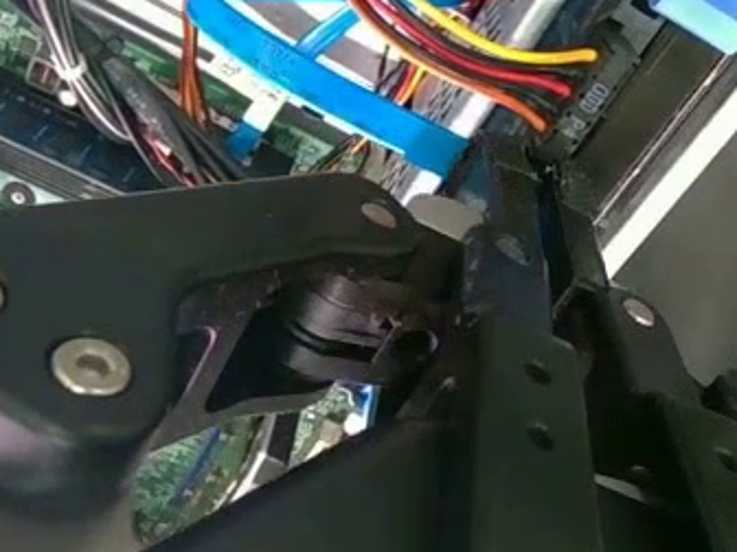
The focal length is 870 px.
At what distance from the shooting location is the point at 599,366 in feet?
0.377

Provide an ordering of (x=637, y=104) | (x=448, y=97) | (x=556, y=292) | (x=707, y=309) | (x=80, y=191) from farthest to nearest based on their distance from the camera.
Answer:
(x=80, y=191)
(x=707, y=309)
(x=448, y=97)
(x=637, y=104)
(x=556, y=292)

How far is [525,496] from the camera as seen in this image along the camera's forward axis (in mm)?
74

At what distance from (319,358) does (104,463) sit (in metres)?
0.046

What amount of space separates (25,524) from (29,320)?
0.053 feet

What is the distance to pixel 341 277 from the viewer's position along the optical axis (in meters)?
0.106

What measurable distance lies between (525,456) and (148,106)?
0.202 metres

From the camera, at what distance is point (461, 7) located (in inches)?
8.12

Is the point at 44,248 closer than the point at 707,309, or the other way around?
the point at 44,248

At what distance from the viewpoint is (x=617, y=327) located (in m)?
0.118

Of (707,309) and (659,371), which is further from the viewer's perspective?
(707,309)

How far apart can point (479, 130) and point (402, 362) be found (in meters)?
0.062

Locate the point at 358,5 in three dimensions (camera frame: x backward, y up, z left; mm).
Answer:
(-158, 49, 2)

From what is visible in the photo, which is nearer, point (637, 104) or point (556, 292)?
point (556, 292)

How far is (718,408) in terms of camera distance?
113 mm

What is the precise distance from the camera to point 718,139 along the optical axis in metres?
0.153

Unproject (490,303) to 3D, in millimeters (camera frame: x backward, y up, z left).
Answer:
(-105, -3, -15)

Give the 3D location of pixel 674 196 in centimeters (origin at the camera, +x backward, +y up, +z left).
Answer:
(-16.1, 1.5, -5.9)

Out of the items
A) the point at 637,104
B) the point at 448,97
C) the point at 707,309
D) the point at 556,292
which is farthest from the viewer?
the point at 707,309

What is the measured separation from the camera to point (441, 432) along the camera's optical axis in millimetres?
86

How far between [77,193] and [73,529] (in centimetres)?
27.1

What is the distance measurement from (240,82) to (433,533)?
0.674 ft

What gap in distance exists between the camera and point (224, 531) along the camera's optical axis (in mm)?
70
